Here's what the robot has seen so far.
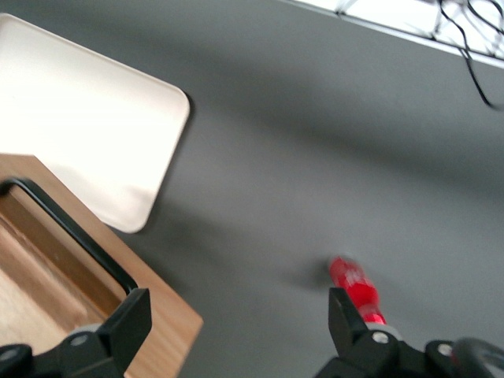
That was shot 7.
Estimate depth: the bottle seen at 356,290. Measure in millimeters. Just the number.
412
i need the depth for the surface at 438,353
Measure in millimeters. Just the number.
88
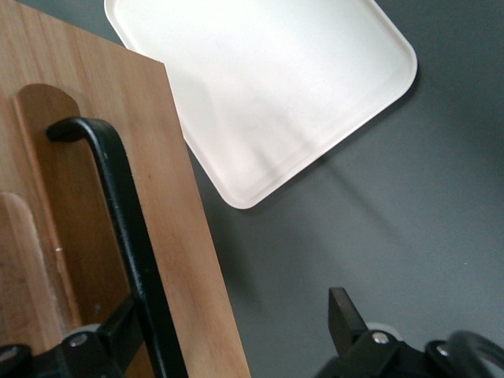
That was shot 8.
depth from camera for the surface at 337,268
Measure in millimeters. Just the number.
365
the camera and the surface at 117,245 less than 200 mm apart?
Yes.
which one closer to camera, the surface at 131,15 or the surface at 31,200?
surface at 31,200
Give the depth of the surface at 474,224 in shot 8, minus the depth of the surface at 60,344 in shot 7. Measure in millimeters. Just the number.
210
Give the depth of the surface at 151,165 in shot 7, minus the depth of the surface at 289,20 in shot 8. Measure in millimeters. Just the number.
185
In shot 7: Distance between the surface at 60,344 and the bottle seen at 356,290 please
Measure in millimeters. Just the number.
385
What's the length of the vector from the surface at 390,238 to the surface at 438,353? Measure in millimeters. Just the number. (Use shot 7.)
471
